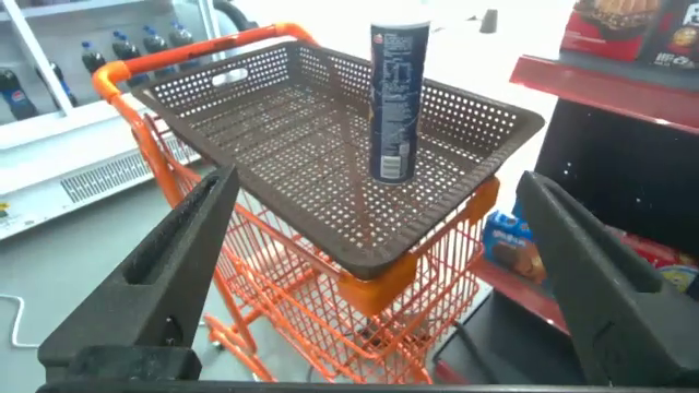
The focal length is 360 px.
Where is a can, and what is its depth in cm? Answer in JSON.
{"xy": [399, 39], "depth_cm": 37.1}
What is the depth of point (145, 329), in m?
0.069
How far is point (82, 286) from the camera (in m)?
1.331
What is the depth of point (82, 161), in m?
1.431
